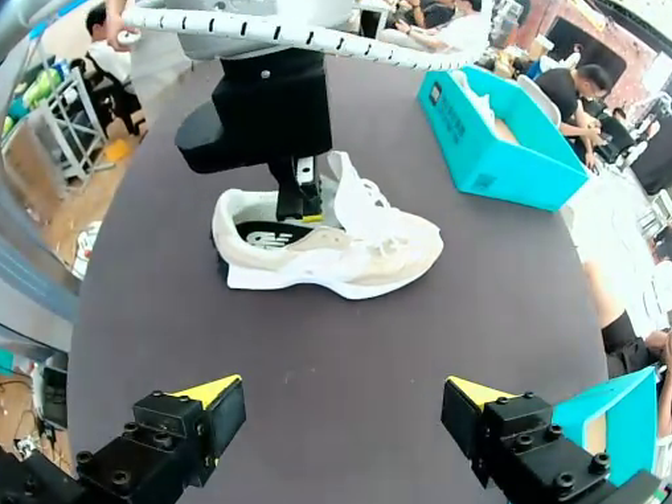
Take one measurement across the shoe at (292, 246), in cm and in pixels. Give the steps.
True size: about 21.3 cm
Edges: (228, 271), (394, 209)
Apparent size = sqrt((394 - 228)^2 + (271 - 209)^2) = 177 px
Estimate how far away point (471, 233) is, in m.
0.437
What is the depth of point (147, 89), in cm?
56.8
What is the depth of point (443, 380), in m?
0.329
